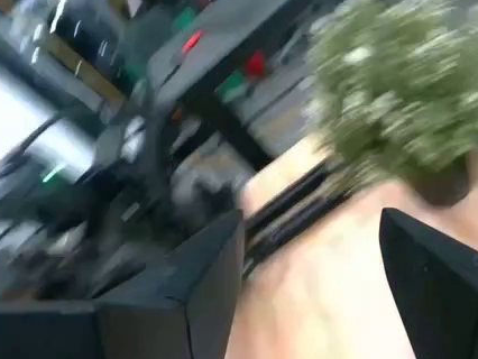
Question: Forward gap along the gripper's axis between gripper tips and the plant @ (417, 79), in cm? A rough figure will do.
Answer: The plant @ (417, 79): 16cm.

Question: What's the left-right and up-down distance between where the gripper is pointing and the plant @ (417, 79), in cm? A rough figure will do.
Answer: The move is 9cm to the right and 2cm up.

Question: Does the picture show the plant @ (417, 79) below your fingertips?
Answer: No.

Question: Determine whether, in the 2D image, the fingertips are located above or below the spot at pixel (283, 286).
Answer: In the 2D image, the fingertips are above the spot at pixel (283, 286).

